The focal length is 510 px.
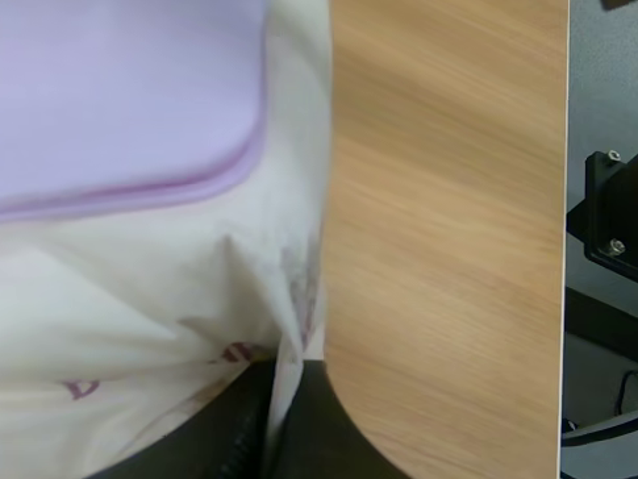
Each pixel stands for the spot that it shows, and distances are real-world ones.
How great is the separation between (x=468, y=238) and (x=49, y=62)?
0.597 feet

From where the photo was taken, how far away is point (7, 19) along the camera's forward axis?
0.638 ft

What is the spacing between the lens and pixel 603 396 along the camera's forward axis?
1.144 metres

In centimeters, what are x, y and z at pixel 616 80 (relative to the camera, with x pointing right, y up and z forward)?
(48.4, 25.9, 80.8)

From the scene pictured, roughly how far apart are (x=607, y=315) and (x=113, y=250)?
1.383 metres

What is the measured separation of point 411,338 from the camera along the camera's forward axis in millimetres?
198

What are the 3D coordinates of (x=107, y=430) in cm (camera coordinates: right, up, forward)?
(-5.9, -5.4, 14.5)

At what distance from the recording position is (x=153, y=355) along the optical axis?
15.0cm

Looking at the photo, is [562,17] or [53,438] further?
[562,17]

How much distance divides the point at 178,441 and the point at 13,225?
0.109 meters

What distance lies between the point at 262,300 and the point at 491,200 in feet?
0.487

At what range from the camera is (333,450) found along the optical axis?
0.075 metres

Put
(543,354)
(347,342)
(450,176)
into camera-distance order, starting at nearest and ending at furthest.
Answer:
(347,342)
(543,354)
(450,176)

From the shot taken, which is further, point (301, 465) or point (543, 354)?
point (543, 354)

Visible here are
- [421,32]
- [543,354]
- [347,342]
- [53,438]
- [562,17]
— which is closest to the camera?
[53,438]

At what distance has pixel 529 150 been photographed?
279mm

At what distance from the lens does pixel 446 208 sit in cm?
23.8

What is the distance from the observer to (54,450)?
14.2cm

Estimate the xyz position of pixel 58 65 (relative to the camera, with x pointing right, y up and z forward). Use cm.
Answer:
(-9.2, 6.2, 18.6)

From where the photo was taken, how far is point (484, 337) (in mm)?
207

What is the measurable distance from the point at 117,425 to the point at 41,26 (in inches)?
5.76

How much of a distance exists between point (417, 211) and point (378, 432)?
10.1 centimetres

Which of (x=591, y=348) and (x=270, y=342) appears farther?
(x=591, y=348)
